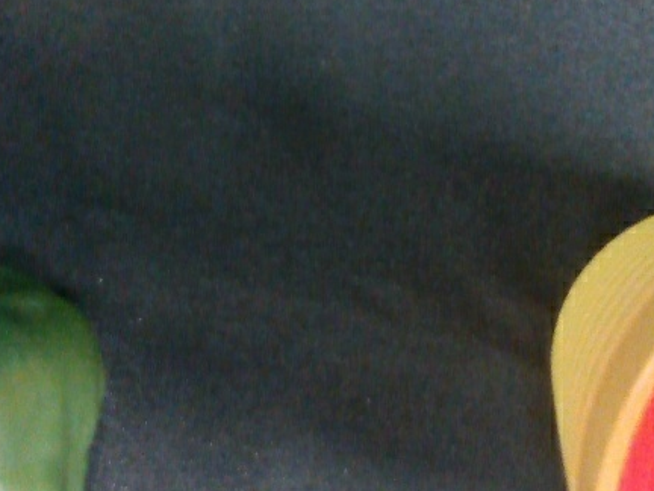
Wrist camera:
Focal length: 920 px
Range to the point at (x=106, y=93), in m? 0.174 metres
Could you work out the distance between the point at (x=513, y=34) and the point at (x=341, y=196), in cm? 4.4 centimetres
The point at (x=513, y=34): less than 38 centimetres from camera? Yes
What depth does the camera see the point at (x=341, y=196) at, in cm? 17.2 centimetres
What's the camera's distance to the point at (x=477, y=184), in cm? 17.2 centimetres
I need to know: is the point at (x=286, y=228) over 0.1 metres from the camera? Yes
